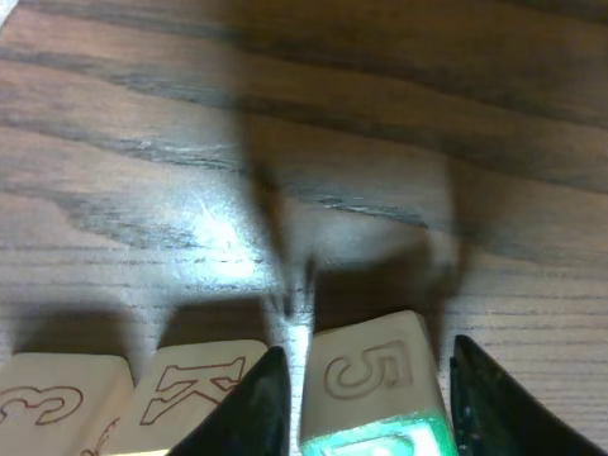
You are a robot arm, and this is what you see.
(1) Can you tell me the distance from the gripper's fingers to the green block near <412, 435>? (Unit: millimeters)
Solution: Approx. 19 mm
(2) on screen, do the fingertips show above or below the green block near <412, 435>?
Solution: Above
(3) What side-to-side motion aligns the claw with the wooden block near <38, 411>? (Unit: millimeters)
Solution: Left: 72 mm
